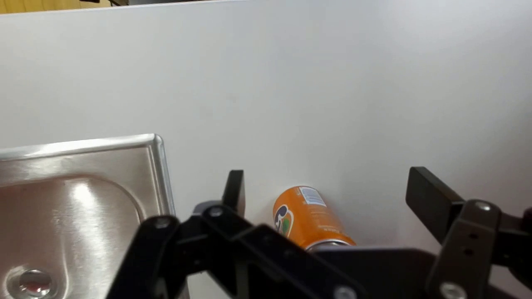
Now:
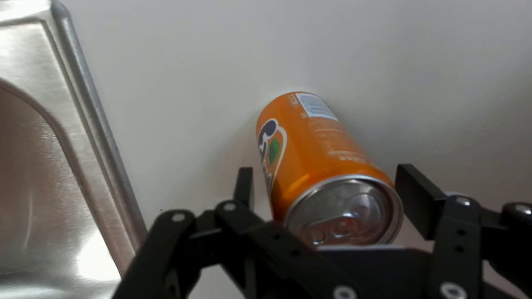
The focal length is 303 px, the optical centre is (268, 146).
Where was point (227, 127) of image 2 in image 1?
[253, 209]
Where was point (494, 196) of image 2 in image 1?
hidden
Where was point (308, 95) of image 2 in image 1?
[308, 188]
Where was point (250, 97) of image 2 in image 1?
[269, 189]
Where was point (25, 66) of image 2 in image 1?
[131, 172]
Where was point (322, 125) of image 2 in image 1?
[315, 209]
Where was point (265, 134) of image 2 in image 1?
[279, 215]
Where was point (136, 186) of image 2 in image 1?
hidden
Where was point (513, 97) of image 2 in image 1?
[453, 188]
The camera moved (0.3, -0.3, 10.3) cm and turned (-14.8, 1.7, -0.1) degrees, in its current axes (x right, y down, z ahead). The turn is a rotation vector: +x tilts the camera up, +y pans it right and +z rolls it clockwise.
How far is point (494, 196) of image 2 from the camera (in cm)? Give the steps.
In image 1: hidden, so can't triangulate
Depth ≈ 27.4 cm
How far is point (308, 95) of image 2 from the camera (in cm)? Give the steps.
In image 1: (308, 188)
Lens distortion: small
Corrected for the turn = (308, 188) rotated by (14.8, -1.7, 0.1) degrees = (299, 109)
Shift in y = 109 - 95 = 14 px
Pixels from centre = 109 - 146 = -37 px
Depth = (focal length * move down - pixels from centre * move ahead) / shift = (303 * (-0.3) - (-37) * 10.3) / 14 = (-90.9 - (-381.1)) / 14 = 290.2 / 14 = 20.7 cm
